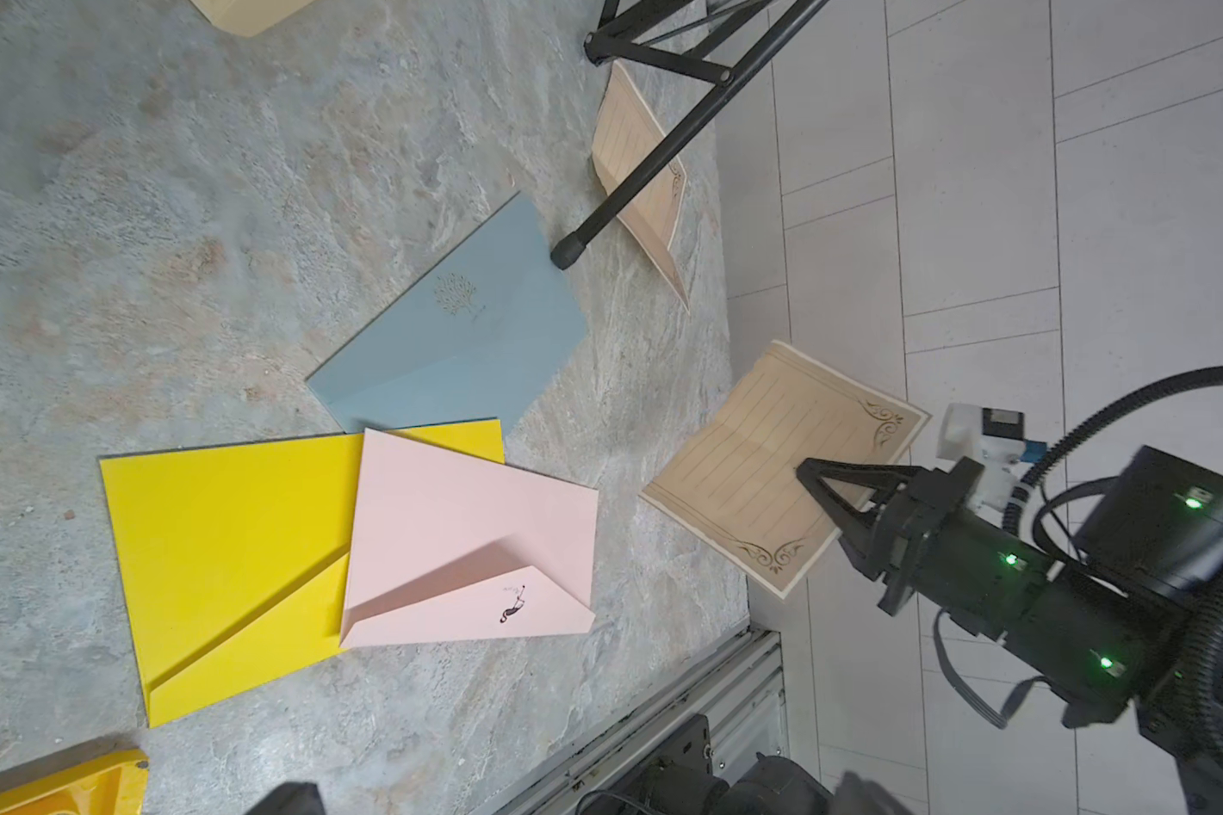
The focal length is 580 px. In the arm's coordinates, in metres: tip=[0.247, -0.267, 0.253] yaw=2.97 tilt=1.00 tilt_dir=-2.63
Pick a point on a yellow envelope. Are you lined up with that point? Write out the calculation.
Yellow envelope: pixel (228, 521)
Spot straight below the gripper: (149, 637)
Offset right in the image ≈ 0.027 m
Offset up in the image ≈ 0.046 m
Image right, in the arm's axes = (cos(yaw), sin(yaw)) = (cos(2.97), sin(2.97)) = (-0.985, 0.171)
Image up, in the arm's axes = (-sin(yaw), cos(yaw)) = (-0.171, -0.985)
Move = offset right × image right + offset up × image up = 0.027 × (-0.985, 0.171) + 0.046 × (-0.171, -0.985) = (-0.034, -0.041) m
New position = tip + move = (0.247, -0.267) + (-0.034, -0.041) = (0.213, -0.308) m
Length of the move = √((-0.034)² + (-0.041)²) = 0.053 m
Lined up (within 0.02 m)? 0.053 ≥ 0.02, so no
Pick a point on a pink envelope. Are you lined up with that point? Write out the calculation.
Pink envelope: pixel (469, 561)
Spot straight below the gripper: (149, 637)
Offset right in the image ≈ 0.167 m
Offset up in the image ≈ 0.023 m
Image right, in the arm's axes = (cos(yaw), sin(yaw)) = (cos(2.97), sin(2.97)) = (-0.985, 0.171)
Image up, in the arm's axes = (-sin(yaw), cos(yaw)) = (-0.171, -0.985)
Move = offset right × image right + offset up × image up = 0.167 × (-0.985, 0.171) + 0.023 × (-0.171, -0.985) = (-0.168, 0.006) m
New position = tip + move = (0.247, -0.267) + (-0.168, 0.006) = (0.079, -0.261) m
Length of the move = √((-0.168)² + 0.006²) = 0.168 m
Lined up (within 0.02 m)? 0.168 ≥ 0.02, so no
